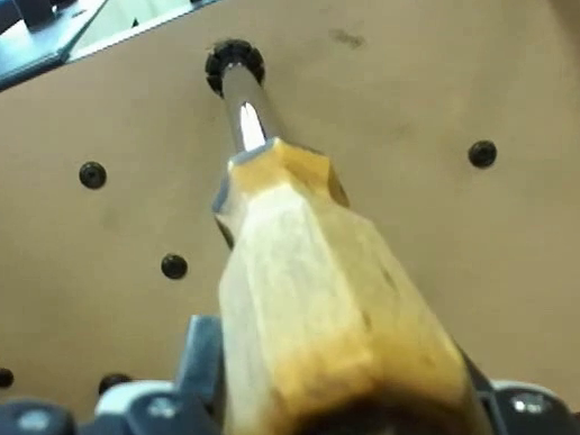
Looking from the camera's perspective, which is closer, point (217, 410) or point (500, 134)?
point (217, 410)

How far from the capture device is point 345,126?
43.7 cm

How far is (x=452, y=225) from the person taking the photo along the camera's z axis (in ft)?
1.53

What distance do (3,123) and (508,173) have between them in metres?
0.26

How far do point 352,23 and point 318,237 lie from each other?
290 mm

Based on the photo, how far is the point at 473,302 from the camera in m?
0.49

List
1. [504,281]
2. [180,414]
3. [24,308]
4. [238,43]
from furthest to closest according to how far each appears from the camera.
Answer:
1. [504,281]
2. [24,308]
3. [238,43]
4. [180,414]

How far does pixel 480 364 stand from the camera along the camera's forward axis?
502 mm

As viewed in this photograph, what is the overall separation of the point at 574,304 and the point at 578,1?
6.56 inches

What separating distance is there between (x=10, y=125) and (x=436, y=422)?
34.7cm

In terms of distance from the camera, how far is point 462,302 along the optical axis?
0.48m

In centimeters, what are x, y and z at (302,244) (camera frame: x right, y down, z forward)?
(0.2, 0.5, 14.6)

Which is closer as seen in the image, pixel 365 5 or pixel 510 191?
pixel 365 5

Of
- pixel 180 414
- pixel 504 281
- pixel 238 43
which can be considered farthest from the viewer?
pixel 504 281

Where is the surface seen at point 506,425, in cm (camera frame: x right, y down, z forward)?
(3.1, 3.1, 12.6)

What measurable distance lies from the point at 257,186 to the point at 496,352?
0.35 m

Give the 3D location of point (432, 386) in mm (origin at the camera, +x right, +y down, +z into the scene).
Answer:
(19, 22, 113)

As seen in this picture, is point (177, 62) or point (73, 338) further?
point (73, 338)

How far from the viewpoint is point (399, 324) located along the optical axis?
124 millimetres

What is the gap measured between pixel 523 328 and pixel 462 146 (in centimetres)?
11.9

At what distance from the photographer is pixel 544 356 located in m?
0.51

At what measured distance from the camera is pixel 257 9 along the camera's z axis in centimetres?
40.9

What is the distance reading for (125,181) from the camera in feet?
1.41
